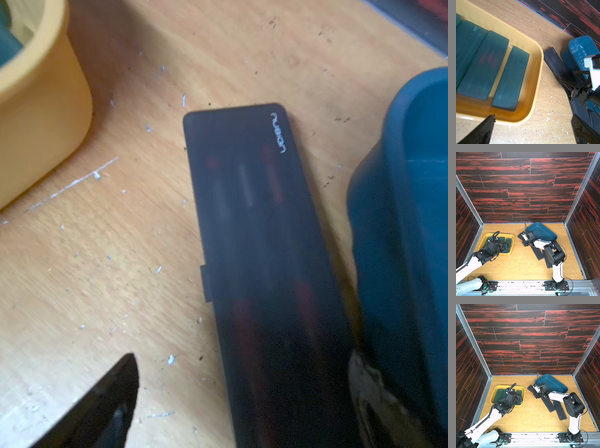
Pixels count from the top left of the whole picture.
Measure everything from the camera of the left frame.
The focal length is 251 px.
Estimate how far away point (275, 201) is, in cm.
15.1
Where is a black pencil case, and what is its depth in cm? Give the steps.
Pixel: (262, 233)
Edge pixels: (204, 294), (334, 268)
Size in the image = sqrt((334 - 204)^2 + (294 - 268)^2) = 133 px
Real size ≈ 7.4 cm
Distance from the camera = focal length * real size / size in the image = 251 * 7.4 / 133 = 14.0 cm
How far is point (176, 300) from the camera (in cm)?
14.7
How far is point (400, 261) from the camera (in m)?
0.099
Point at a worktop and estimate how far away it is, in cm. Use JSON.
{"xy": [69, 291], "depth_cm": 14.1}
